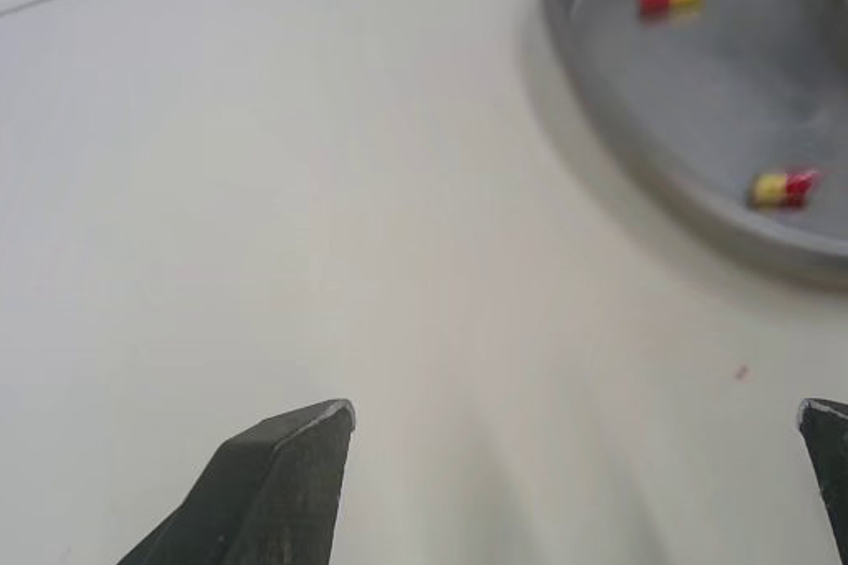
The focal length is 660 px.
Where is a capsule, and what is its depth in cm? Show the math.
Location: (776, 189)
Endpoints: (751, 189), (812, 189)
Size in pixels = 812 − 751 = 61 px
Actual size ≈ 1.7 cm
Distance = focal length × actual size ÷ size in pixels = 660 × 1.7 ÷ 61 = 18.4 cm
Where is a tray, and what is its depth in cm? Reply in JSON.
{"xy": [743, 86], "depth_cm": 21.0}
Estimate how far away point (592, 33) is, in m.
0.224
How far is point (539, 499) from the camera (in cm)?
15.6
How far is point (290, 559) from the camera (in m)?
0.074
